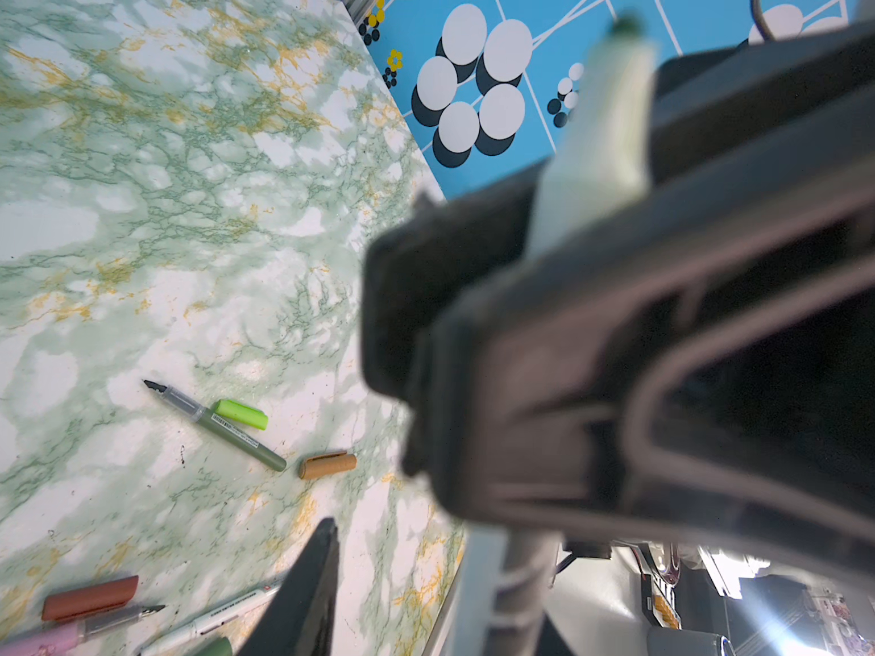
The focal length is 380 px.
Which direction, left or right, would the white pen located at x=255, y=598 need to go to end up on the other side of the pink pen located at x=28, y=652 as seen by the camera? left
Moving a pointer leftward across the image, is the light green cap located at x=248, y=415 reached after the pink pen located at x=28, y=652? no
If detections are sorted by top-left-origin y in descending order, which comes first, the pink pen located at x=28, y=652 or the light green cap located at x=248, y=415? the pink pen
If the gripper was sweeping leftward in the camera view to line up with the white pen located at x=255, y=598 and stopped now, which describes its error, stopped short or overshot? stopped short
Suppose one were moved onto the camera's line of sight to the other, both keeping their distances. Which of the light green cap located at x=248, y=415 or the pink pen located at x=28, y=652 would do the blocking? the pink pen
